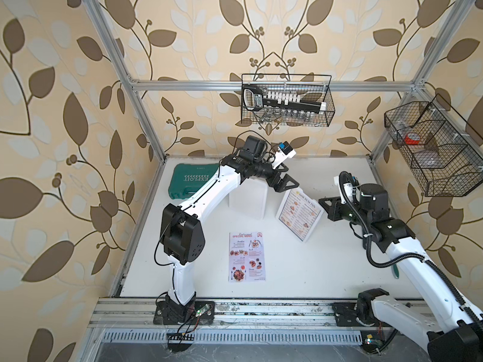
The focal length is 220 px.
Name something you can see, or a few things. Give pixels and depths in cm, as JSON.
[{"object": "pink special menu sheet", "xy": [247, 257], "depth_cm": 88.1}, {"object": "black tool in basket", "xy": [254, 97], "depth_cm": 86.1}, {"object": "red object in basket", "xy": [411, 138], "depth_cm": 81.9}]
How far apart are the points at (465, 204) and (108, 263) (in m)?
1.258
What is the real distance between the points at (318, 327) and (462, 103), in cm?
88.1
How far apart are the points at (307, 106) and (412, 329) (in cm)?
71.3
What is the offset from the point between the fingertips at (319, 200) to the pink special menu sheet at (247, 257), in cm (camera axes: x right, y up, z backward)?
-25.7, -23.7, -10.6
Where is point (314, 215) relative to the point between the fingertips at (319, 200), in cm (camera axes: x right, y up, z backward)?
-0.8, -6.0, -3.6
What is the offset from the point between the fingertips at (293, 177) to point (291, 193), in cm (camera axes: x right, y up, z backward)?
0.5, -6.0, -6.7
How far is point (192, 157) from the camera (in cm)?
123.5
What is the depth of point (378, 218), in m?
0.580
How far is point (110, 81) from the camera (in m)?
0.869
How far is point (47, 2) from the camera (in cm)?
65.4
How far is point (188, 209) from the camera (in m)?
0.510
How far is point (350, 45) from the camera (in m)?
0.825
